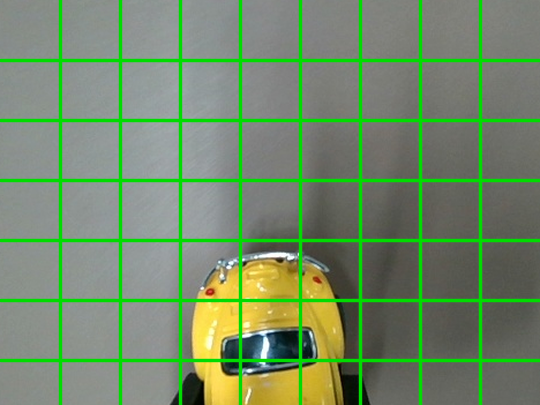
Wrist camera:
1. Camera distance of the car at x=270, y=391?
About 0.116 metres
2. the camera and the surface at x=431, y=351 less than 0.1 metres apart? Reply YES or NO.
NO
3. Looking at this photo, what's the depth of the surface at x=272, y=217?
About 0.176 metres
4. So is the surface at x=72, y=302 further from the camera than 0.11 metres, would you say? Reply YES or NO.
YES
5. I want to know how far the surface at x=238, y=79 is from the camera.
About 0.173 metres
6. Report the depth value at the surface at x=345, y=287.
About 0.177 metres
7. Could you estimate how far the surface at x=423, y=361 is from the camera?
About 0.179 metres
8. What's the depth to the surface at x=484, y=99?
About 0.170 metres
